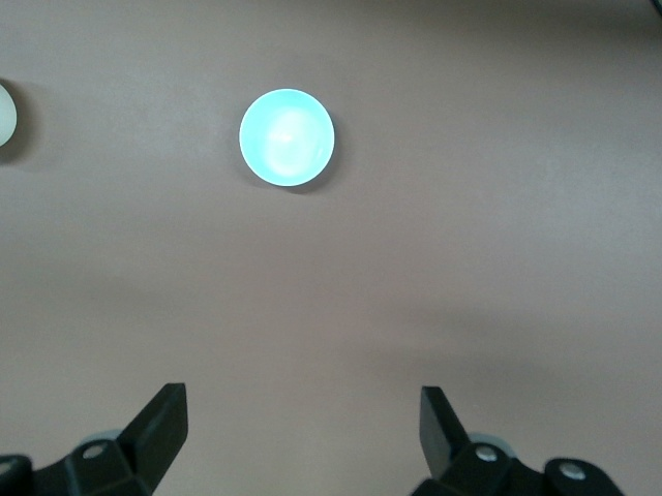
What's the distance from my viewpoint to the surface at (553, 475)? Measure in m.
0.095 m

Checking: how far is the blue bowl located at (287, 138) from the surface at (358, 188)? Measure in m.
0.116 m

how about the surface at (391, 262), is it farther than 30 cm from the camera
Yes

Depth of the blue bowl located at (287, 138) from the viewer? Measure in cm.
53.1 cm

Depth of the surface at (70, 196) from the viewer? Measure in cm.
55.4 cm

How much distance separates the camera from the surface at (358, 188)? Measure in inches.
21.6 in

